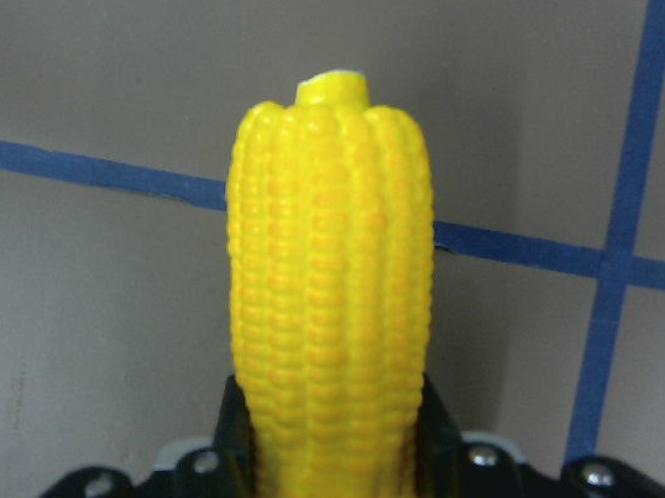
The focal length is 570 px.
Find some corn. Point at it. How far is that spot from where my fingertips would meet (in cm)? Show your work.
Where the fingertips would meet: at (327, 409), depth ≈ 16.0 cm
Corn: at (329, 194), depth ≈ 12.6 cm
Forward = object depth − fingertip depth = 12.6 − 16.0 = -3.4 cm
Right of the fingertips ≈ -0.2 cm
Down from the fingertips ≈ -6.0 cm
Straight-line distance = √(forward² + right² + down²) = √((-3.4)² + (-0.2)² + (-6.0)²) = 6.9 cm
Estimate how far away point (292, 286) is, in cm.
13.0
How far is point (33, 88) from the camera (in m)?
0.193
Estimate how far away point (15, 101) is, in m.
0.193
